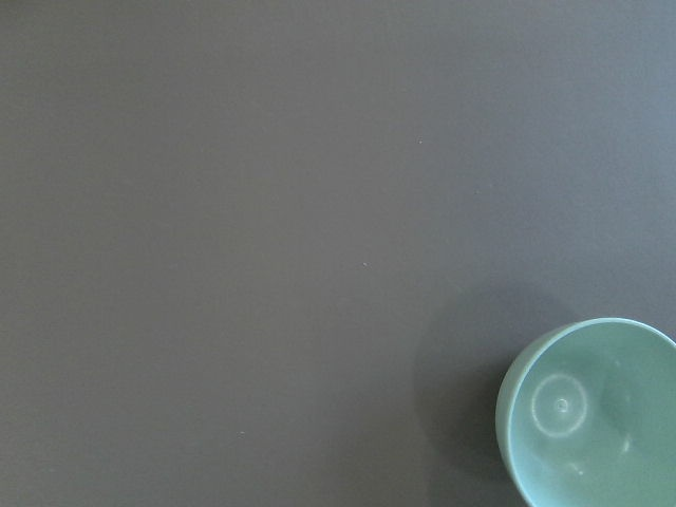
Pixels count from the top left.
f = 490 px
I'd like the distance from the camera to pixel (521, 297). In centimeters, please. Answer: 29.1 centimeters
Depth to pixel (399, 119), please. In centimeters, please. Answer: 28.7 centimeters
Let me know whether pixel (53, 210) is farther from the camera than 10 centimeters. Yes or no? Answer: Yes
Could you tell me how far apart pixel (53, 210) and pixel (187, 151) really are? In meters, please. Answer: 0.076 meters
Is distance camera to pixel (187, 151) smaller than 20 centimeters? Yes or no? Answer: No
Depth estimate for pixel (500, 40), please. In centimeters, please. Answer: 29.7 centimeters
